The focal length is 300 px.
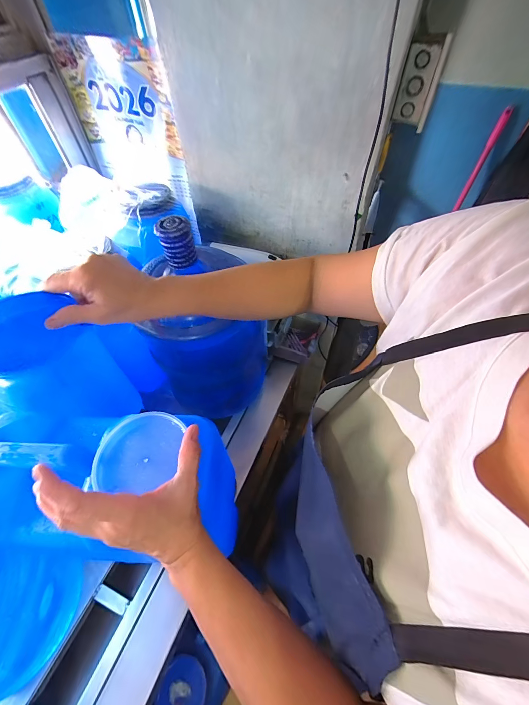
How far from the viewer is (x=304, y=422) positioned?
1.458 m

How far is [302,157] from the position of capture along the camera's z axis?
0.617 meters

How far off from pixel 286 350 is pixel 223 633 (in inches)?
27.18

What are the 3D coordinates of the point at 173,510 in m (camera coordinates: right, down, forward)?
(-0.084, 0.146, 0.273)

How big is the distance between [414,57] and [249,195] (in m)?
0.378

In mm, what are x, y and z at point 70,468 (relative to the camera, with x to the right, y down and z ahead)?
(-220, 131, 335)

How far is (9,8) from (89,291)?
82.6 centimetres

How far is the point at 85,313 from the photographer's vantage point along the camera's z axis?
1.026ft

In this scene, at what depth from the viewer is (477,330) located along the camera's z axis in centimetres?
20.5

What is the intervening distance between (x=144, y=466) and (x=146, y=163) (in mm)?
828

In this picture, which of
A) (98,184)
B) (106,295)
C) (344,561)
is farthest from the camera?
(98,184)

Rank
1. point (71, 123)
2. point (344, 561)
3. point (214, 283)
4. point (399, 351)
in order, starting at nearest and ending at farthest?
point (344, 561) < point (399, 351) < point (214, 283) < point (71, 123)

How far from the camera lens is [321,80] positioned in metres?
0.508

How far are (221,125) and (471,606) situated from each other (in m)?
0.778

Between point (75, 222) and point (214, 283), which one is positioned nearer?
point (214, 283)

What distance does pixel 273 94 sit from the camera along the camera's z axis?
0.540 m

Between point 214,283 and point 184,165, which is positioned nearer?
point 214,283

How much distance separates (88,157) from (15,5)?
282 millimetres

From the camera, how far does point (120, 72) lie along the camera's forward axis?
0.645 meters

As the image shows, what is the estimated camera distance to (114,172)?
2.846ft

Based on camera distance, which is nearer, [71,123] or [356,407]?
[356,407]

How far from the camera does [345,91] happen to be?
51.3 cm

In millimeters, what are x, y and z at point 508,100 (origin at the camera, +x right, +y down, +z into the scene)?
(1106, -1145, 1343)
